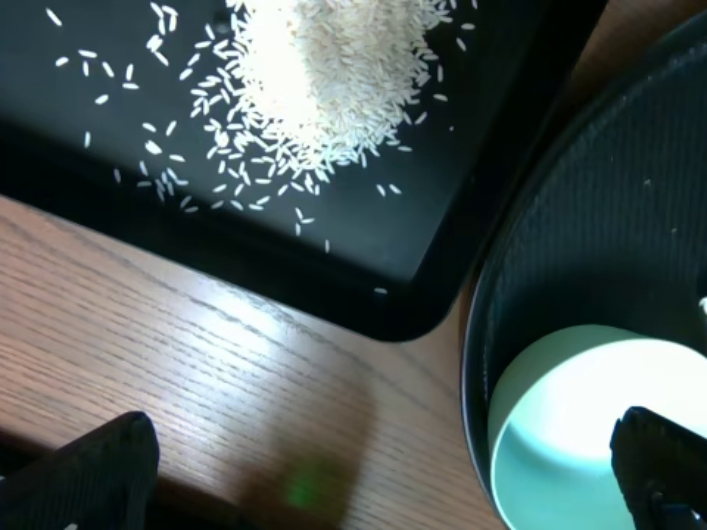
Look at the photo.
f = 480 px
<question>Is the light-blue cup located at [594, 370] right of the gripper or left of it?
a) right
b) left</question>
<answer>a</answer>
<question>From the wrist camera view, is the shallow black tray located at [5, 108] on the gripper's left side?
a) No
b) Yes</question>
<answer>b</answer>
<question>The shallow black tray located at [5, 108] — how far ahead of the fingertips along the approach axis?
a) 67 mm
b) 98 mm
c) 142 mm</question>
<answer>c</answer>
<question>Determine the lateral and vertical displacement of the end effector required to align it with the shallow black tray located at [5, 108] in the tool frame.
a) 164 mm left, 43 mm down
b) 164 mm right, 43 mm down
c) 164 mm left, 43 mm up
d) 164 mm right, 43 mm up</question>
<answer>c</answer>
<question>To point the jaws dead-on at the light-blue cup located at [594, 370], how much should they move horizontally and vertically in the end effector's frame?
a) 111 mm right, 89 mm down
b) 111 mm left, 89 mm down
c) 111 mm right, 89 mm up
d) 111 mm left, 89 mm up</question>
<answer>a</answer>
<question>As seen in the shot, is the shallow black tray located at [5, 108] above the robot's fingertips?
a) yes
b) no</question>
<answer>a</answer>
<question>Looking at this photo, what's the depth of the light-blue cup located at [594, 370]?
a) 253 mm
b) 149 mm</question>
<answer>a</answer>
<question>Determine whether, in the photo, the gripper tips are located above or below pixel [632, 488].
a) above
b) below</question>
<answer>a</answer>
